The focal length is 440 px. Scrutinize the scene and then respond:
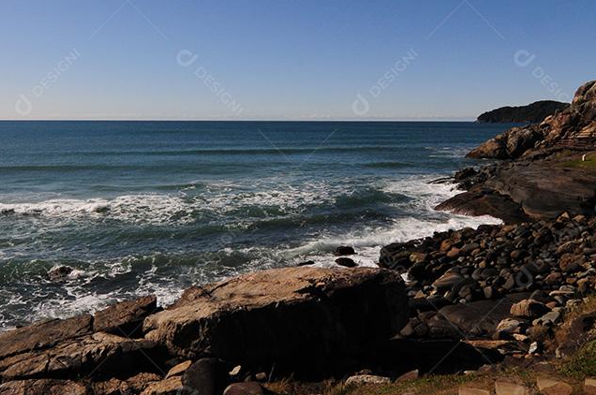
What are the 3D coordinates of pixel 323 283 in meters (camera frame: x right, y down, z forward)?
(0.74, 2.45, 12.81)

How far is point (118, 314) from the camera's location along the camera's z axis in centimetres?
1429

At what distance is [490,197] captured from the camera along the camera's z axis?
111 ft

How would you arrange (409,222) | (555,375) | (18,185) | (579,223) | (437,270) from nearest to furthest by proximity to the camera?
(555,375) < (437,270) < (579,223) < (409,222) < (18,185)

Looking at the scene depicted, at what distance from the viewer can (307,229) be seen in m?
28.5

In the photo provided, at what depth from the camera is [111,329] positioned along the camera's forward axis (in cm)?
1355

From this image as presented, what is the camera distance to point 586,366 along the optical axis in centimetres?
921

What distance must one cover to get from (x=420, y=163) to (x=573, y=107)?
1016 inches

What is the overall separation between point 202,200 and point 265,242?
1267 centimetres

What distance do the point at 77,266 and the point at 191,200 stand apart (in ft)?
50.2

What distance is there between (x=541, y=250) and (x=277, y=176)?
33.0 metres

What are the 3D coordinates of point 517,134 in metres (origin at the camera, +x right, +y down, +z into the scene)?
(34.36, -10.02, 67.73)

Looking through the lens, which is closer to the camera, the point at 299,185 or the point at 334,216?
the point at 334,216

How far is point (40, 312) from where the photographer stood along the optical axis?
57.2 feet

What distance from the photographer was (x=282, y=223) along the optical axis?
2994cm

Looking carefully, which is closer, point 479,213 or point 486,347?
point 486,347

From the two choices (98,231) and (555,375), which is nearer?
(555,375)

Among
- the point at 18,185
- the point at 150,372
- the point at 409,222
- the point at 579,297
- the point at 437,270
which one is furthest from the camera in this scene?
the point at 18,185

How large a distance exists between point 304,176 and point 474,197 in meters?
21.2

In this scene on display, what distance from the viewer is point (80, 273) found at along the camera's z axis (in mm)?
21170

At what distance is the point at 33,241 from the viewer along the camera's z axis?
2577 cm

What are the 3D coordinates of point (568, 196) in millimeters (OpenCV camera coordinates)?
(18230, -158, 29508)

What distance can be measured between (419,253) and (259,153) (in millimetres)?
55692
